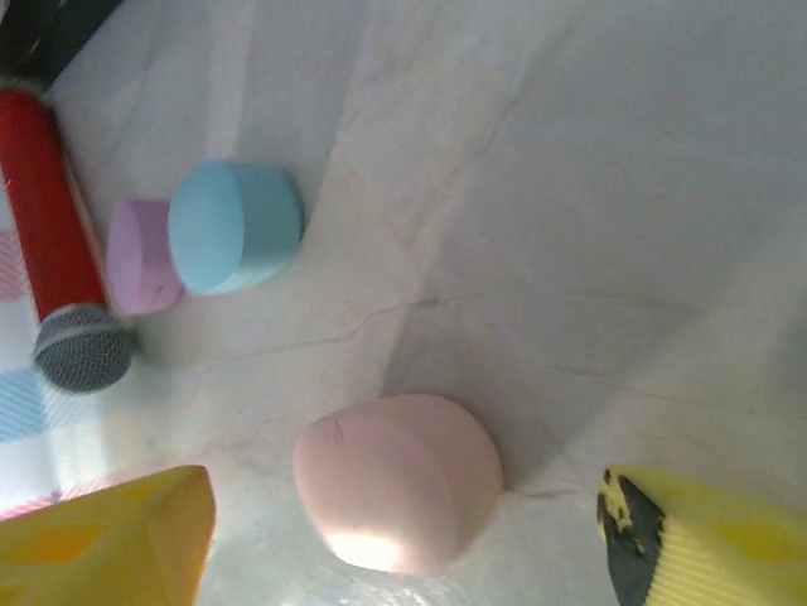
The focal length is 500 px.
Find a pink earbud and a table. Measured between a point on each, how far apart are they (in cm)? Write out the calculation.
Pink earbud: pixel (396, 480), depth ~ 10.7 cm
Table: pixel (568, 190), depth ~ 10.1 cm
Difference in the image plane ~ 7.1 cm
Depth difference = 10.7 - 10.1 = 0.6 cm
Total distance = sqrt(difference in the image plane**2 + depth difference**2) = sqrt(7.1**2 + 0.6**2) = 7.1 cm
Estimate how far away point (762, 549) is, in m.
0.068
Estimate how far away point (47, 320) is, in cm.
28.4
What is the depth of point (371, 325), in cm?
15.0
